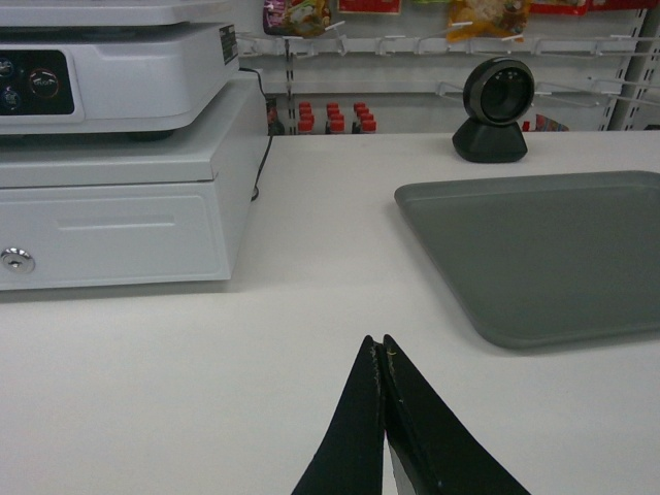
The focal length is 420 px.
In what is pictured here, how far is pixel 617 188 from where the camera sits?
50.4 cm

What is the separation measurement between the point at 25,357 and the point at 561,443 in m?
0.333

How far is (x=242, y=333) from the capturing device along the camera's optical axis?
0.966ft

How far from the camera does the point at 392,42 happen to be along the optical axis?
1.049m

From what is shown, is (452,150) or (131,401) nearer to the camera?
(131,401)

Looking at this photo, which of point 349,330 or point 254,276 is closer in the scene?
point 349,330

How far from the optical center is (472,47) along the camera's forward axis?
3.471ft

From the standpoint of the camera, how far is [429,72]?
3.612 ft

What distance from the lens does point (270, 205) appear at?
18.87 inches

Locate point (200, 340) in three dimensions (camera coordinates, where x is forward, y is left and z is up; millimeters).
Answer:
(287, 95, -59)

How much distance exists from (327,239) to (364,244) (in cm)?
3.7

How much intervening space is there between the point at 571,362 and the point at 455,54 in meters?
1.018

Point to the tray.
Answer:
(547,249)

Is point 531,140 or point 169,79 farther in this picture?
point 531,140

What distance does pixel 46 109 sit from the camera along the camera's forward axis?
25.5 centimetres

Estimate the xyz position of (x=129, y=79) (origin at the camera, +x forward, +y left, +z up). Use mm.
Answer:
(255, 128, 109)

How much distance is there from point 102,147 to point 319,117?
863mm

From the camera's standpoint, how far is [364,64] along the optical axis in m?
1.087
